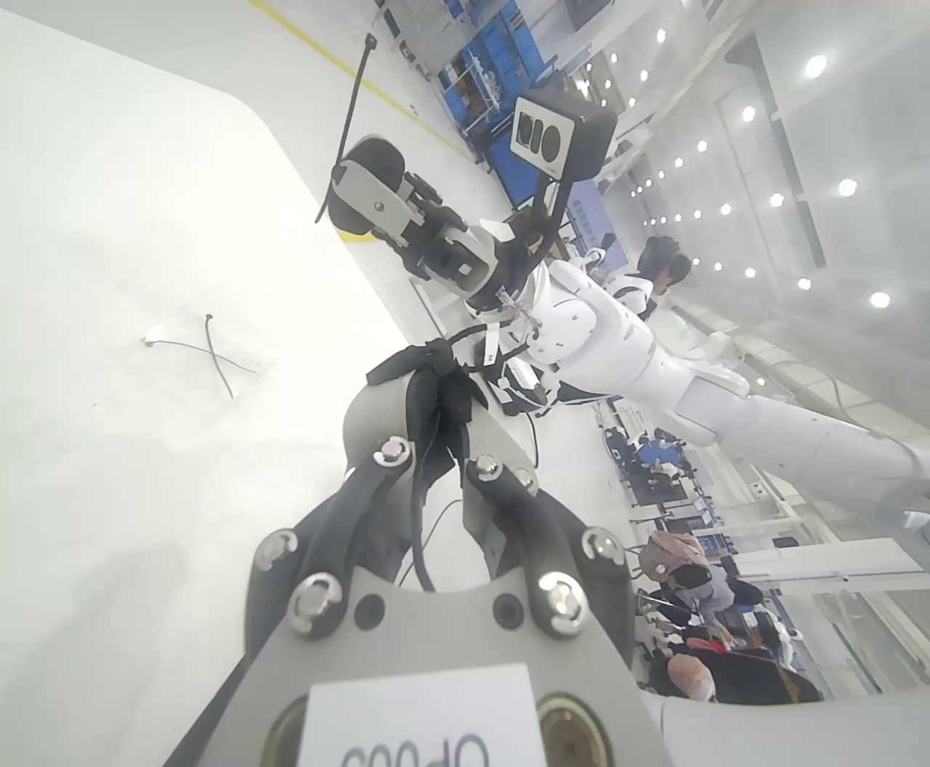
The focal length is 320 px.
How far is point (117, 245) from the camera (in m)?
0.308
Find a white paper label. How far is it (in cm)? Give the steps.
Position in the image: (469, 717)
Opposite edges: (306, 715), (536, 715)
Size in the image = 536 - 306 = 230 px
Physical size ≈ 3.3 cm
Distance from the camera = focal length * physical size / size in the image = 320 * 3.3 / 230 = 4.6 cm
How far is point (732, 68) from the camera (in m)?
4.457
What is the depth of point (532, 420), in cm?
322.1
